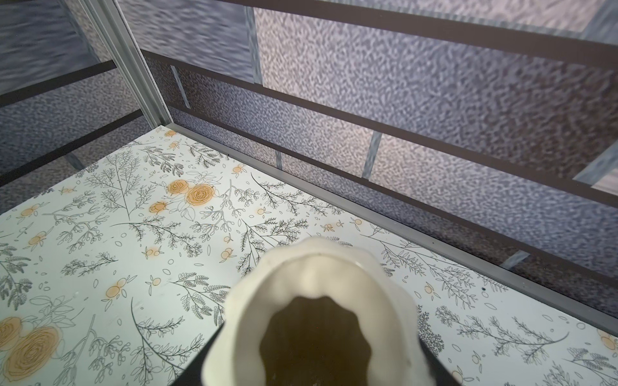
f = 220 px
Determine whether the white vase is positioned to the right of the gripper in the frame.
a: No b: Yes
b
